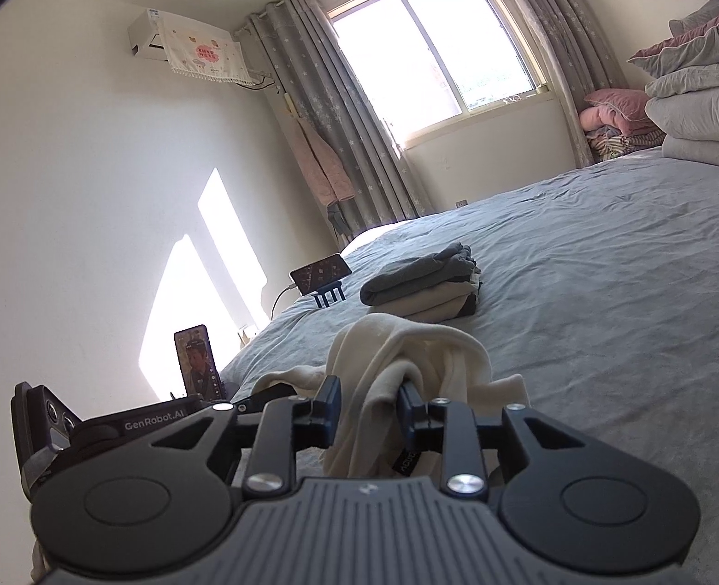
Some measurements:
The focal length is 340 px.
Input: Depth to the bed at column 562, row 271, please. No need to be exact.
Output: It's about 19 in away.
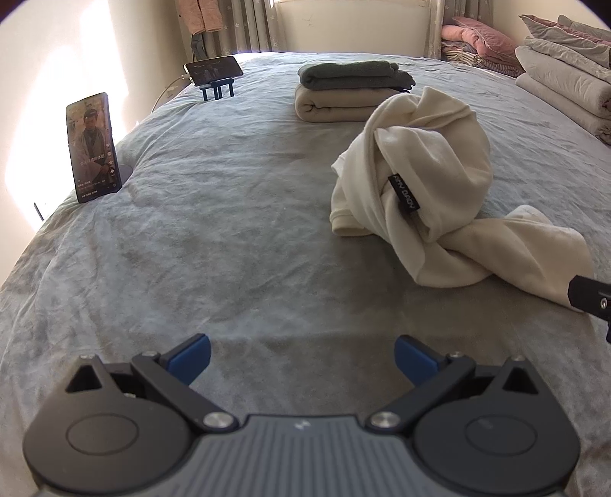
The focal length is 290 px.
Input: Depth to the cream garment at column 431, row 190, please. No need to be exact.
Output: It's about 6 in away.
